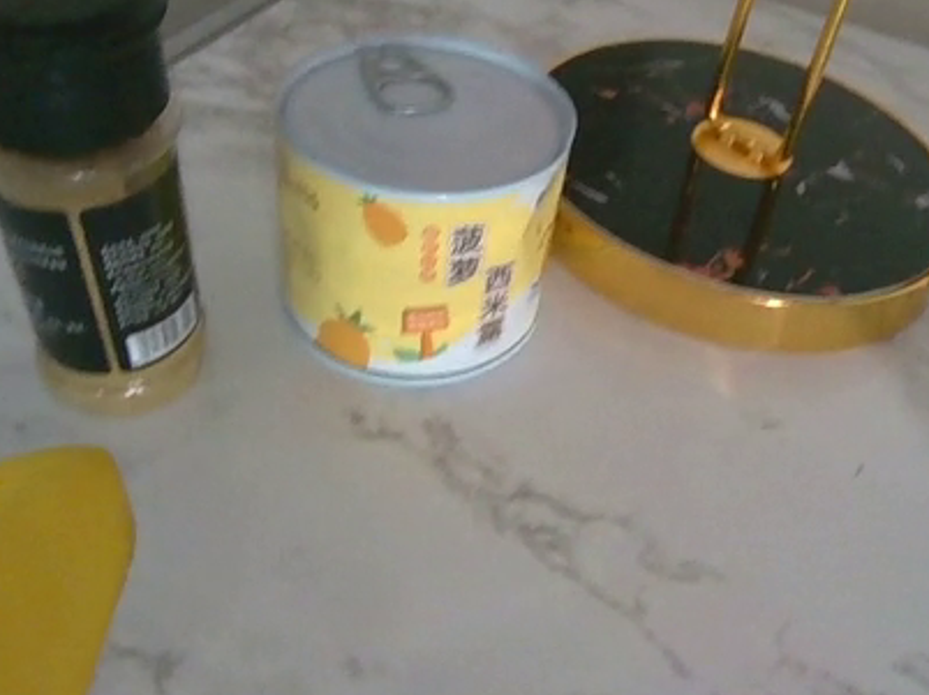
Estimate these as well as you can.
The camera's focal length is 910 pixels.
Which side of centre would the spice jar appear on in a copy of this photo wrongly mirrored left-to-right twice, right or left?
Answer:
left
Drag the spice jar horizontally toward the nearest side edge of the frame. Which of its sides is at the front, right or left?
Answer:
left
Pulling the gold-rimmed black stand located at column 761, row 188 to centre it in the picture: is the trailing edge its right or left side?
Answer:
right
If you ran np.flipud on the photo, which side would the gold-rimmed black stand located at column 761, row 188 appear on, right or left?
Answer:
right
